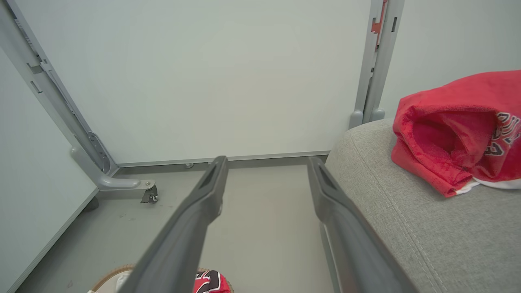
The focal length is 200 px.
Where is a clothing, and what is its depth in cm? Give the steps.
Location: (456, 126)
Endpoints: (456, 80), (456, 194)
Span in the image = 194 - 80 = 114 px
Physical span ≈ 13.0 cm
Depth = focal length * physical span / span in the image = 200 * 13.0 / 114 = 22.8 cm
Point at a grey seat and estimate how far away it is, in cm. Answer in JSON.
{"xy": [451, 237], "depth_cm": 19.3}
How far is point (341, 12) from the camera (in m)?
0.51
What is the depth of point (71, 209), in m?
0.61
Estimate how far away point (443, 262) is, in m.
0.18
